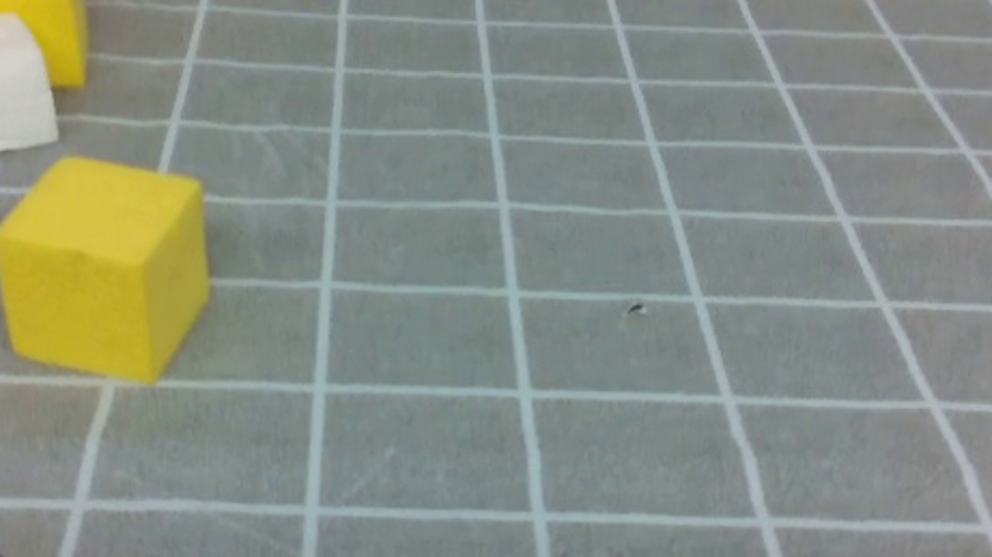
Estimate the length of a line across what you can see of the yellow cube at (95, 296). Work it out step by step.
Actual span ≈ 4.9 cm
Opposite edges: (81, 369), (121, 167)
Apparent span = √((121 - 81)² + (369 - 167)²) = 206 px
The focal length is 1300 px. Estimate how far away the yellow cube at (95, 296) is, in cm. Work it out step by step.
Distance from the camera = focal length · actual span / apparent span = 1300 · 4.9 / 206 = 30.9 cm
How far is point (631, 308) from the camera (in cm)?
33.7
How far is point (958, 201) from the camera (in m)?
0.386
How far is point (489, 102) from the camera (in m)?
0.417
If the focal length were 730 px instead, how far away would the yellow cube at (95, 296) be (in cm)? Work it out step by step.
Distance from the camera = focal length · actual span / apparent span = 730 · 4.9 / 206 = 17.4 cm
